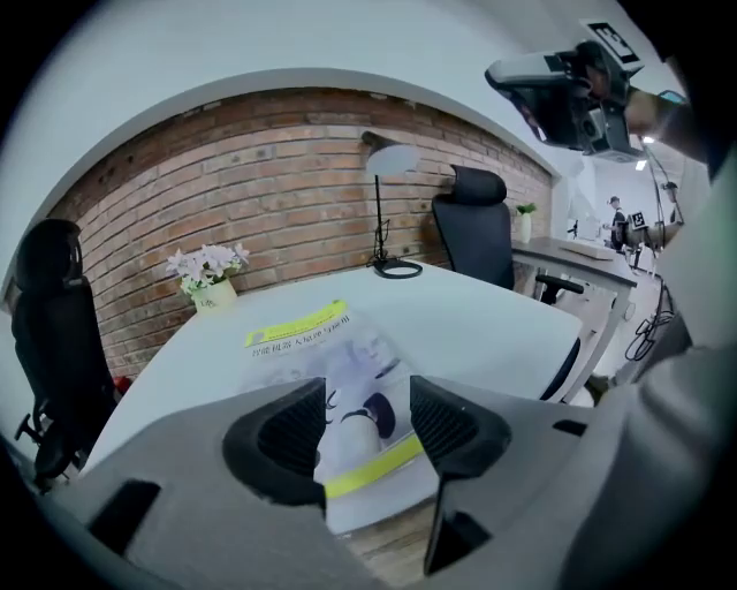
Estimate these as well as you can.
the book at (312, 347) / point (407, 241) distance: 628 millimetres
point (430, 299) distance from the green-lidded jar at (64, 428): Can't see any green-lidded jar
